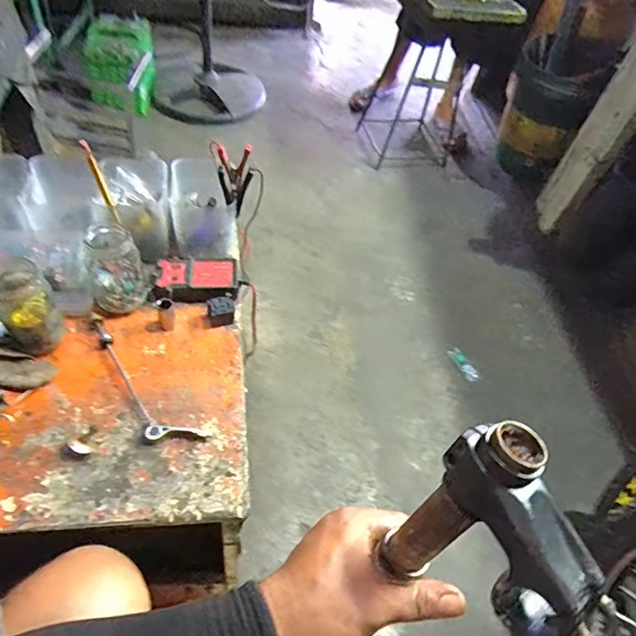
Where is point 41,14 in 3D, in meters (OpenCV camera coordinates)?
(-0.854, -0.927, 1.569)

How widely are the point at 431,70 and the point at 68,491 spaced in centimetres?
178.2

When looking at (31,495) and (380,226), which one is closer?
(31,495)

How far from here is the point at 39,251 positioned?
0.61 metres

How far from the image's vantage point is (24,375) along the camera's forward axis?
54.6 cm

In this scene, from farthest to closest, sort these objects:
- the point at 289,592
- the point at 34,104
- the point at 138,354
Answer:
the point at 34,104 > the point at 138,354 > the point at 289,592

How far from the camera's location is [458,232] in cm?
161.8

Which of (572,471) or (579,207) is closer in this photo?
(572,471)

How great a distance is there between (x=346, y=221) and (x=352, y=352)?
1.854 feet

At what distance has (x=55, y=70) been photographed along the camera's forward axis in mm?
1648

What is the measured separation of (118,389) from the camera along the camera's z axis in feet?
1.83

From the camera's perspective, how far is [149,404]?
0.55 metres

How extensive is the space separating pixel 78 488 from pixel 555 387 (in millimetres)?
1052

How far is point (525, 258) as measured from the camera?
1.57 meters

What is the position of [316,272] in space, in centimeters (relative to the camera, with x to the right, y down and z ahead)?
(-0.8, -12.6, 142.6)

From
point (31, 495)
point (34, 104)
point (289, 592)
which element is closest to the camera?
point (289, 592)

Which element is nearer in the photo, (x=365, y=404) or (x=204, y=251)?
(x=204, y=251)

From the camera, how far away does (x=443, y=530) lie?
30.5 cm

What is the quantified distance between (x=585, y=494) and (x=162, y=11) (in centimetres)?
217.3

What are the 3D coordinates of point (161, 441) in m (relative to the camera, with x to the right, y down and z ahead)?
(-0.168, 0.133, 0.521)

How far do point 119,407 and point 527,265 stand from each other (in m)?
1.35

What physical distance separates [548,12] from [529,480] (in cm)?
186.1

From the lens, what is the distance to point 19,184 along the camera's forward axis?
0.65m
